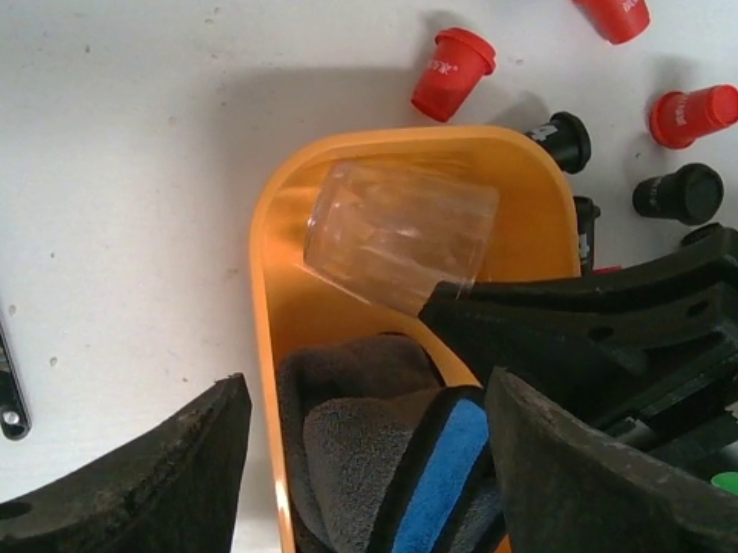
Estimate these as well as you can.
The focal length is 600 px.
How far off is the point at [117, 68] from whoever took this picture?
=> 0.289 m
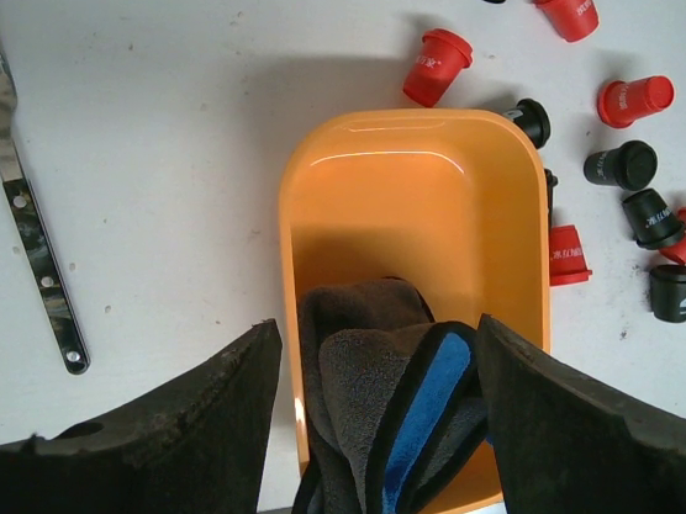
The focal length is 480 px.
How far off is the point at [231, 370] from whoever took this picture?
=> 0.100 m
